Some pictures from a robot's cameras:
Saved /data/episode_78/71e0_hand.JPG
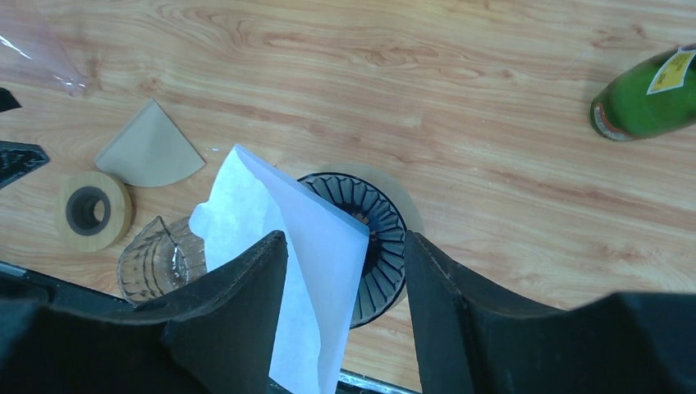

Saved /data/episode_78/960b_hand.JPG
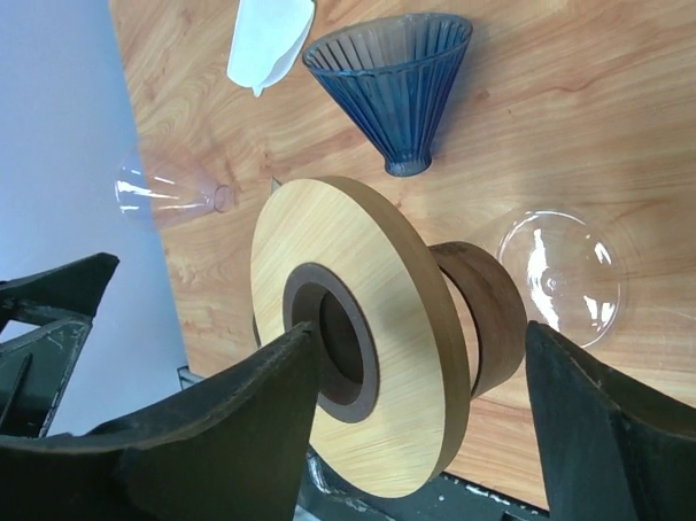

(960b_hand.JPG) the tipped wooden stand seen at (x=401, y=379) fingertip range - 1.5cm.
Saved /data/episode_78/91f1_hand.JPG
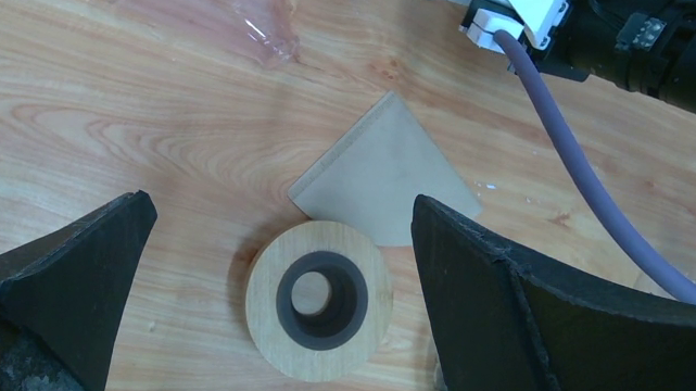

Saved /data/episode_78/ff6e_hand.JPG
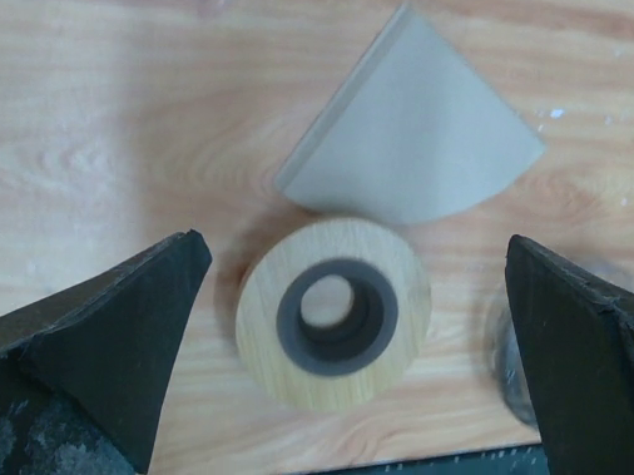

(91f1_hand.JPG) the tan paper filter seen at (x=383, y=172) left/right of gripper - Right.
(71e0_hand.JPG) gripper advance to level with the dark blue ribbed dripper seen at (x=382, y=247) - 4.5cm.
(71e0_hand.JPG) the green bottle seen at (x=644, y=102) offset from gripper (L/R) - Right 25.7cm.
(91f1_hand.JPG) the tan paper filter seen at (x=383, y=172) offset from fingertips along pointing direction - 12.3cm.
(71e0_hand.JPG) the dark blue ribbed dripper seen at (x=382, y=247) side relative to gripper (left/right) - Right.
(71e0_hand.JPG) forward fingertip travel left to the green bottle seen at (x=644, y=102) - 16.6cm.
